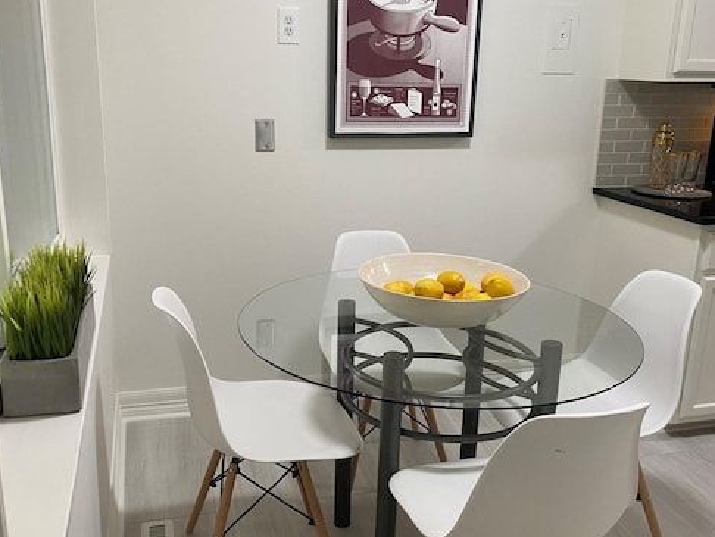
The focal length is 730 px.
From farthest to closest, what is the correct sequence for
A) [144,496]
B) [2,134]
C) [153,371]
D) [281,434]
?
[153,371] → [144,496] → [281,434] → [2,134]

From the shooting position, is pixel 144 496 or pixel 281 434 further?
pixel 144 496

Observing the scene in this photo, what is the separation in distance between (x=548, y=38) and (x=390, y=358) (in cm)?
189

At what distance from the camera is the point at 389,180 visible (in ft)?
9.81

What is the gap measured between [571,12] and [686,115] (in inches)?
29.3

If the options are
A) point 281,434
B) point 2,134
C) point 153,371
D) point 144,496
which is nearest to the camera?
point 2,134

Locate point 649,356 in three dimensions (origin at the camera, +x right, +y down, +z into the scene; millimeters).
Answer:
(892, 270, 2240)

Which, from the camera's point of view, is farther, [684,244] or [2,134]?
[684,244]

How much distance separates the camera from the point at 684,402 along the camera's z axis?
114 inches

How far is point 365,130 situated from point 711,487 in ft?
5.98

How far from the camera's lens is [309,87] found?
2792mm

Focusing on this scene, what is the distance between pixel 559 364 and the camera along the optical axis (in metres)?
1.77

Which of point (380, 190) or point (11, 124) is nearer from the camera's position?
point (11, 124)

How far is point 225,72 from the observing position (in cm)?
269

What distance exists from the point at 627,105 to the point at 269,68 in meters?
1.57

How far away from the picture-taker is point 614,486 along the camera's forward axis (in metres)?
1.46

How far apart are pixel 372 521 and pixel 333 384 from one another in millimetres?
835

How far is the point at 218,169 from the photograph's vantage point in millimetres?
2785

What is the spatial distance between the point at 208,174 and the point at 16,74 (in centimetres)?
97

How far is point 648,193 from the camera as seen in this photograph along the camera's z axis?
3088 millimetres

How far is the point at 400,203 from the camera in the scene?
3.03 m

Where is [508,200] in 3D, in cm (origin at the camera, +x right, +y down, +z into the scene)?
(65, -29, 316)

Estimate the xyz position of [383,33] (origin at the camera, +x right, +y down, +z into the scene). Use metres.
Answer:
(0.10, -0.91, 2.79)
